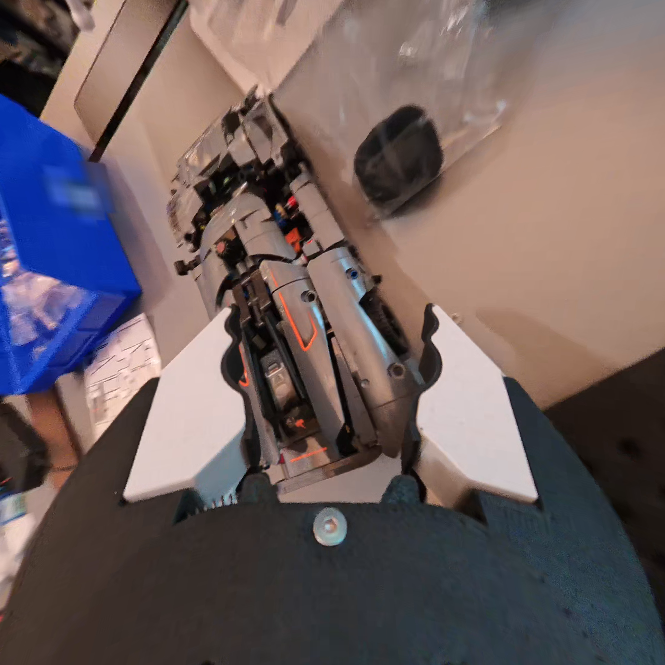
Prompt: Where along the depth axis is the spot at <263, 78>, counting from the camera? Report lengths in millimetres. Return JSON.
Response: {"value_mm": 251}

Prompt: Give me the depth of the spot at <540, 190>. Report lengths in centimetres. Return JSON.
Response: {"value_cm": 16.9}

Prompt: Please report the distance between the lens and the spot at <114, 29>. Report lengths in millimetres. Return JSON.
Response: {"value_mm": 349}

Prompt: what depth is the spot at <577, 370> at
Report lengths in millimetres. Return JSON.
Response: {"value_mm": 160}

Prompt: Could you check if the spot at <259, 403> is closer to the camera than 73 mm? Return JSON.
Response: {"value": false}

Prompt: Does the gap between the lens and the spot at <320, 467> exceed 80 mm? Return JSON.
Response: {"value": true}

